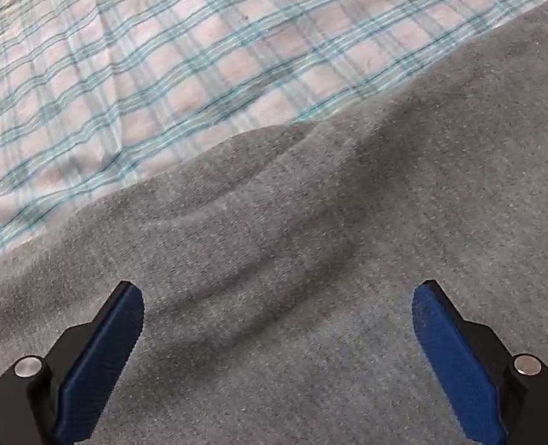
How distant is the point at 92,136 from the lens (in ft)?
0.666

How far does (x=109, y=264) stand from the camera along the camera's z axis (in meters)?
0.160

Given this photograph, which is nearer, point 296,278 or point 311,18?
point 296,278

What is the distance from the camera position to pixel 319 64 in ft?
0.666

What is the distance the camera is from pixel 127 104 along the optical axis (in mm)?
207

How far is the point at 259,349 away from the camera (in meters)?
0.147

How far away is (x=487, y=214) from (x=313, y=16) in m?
0.152

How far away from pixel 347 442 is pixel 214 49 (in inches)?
8.31

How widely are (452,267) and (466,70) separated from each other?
0.330ft

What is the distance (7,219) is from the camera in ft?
0.625

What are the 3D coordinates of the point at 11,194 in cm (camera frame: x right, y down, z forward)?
(-15.6, -1.3, 19.5)

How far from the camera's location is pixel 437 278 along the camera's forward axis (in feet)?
0.489

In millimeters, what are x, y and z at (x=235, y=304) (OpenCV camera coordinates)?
(-15, 32, 148)

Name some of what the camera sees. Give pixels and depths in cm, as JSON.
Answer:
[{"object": "gray pants", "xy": [407, 242], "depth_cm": 15.5}]

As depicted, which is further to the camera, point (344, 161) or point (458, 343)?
point (344, 161)

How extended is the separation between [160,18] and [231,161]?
138mm

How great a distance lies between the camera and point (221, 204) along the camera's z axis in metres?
0.158

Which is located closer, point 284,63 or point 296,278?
point 296,278
